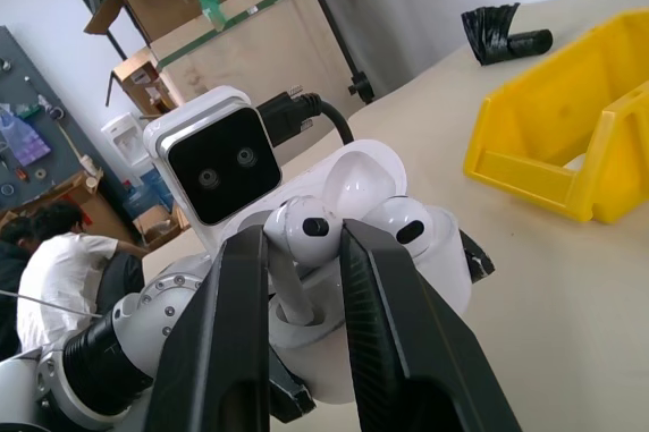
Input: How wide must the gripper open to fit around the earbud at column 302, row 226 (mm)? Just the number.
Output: 17
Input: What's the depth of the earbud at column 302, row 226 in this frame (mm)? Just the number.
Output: 97
